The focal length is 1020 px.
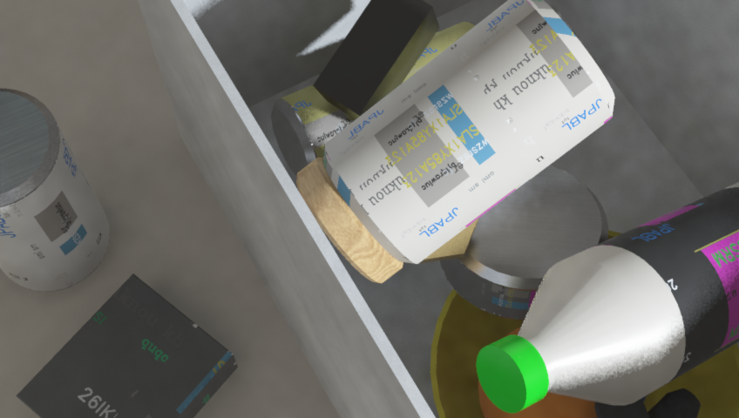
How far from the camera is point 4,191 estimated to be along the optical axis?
1.564ft

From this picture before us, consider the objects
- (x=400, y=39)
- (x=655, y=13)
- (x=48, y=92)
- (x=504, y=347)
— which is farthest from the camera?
(x=48, y=92)

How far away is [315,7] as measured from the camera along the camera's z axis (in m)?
0.58

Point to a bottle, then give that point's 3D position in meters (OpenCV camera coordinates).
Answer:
[627, 312], at (0.108, 0.043, 0.427)

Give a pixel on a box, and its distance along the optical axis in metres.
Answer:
(132, 363), 0.541 metres

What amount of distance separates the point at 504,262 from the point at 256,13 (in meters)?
0.19

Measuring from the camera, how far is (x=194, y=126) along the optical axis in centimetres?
53.5

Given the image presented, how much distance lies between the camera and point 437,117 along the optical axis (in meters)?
0.42

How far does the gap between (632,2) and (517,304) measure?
201mm

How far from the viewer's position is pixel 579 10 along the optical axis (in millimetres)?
644

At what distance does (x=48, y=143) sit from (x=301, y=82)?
0.646 ft

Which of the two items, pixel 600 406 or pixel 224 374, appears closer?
pixel 600 406

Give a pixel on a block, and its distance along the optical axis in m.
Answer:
(376, 54), 0.524 m

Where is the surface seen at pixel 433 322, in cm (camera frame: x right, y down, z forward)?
(3.6, 6.5, 57.9)

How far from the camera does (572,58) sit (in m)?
0.41

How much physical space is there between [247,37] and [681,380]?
0.30 meters

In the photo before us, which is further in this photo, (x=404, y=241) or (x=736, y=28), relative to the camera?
(x=736, y=28)

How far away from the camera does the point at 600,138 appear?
24.80 inches

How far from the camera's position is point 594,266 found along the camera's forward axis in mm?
441

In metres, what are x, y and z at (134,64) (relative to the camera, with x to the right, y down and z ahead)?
(-0.150, -0.093, 0.650)

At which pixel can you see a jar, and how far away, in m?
(456, 138), 0.416 m
